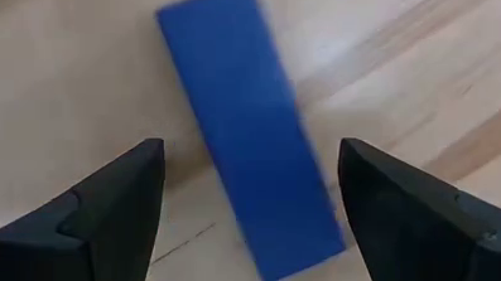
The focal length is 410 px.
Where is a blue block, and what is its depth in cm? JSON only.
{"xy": [213, 28], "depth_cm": 9.6}
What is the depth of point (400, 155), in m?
0.119
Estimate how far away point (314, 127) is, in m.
0.116
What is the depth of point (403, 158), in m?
0.120
